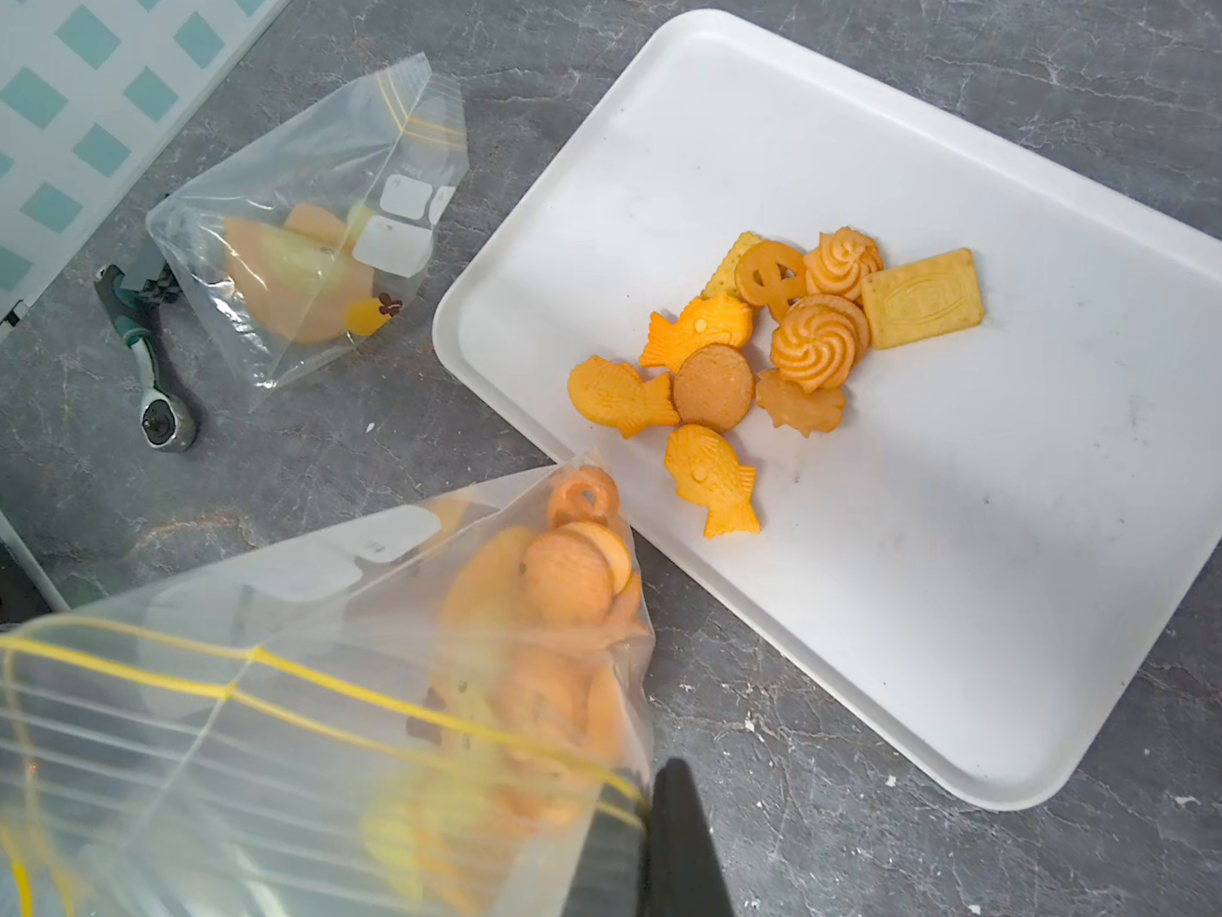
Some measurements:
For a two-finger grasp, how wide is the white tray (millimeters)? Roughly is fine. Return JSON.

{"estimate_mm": 276}

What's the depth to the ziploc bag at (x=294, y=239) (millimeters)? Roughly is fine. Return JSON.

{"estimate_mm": 312}

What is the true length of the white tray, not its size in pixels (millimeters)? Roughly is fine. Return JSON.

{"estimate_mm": 387}

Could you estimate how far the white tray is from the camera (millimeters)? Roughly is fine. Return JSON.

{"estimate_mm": 277}

